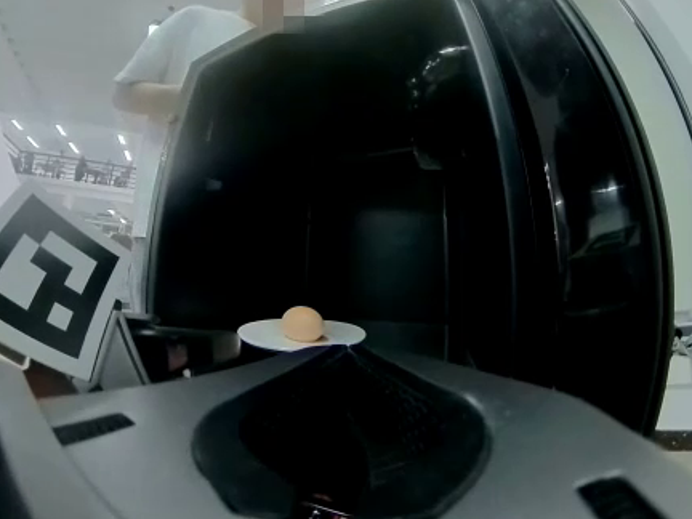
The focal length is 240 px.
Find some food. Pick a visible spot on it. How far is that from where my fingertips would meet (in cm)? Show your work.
Where the fingertips would meet: at (332, 342), depth ≈ 10.7 cm
Food: at (303, 325), depth ≈ 25.8 cm
Forward = object depth - fingertip depth = 25.8 - 10.7 = 15.1 cm
Right of the fingertips ≈ -4.2 cm
Down from the fingertips ≈ 5.7 cm
Total distance = √(forward² + right² + down²) = √(15.1² + (-4.2)² + 5.7²) = 16.7 cm
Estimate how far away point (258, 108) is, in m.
0.327
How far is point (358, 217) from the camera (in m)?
0.463
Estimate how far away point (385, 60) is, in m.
0.248
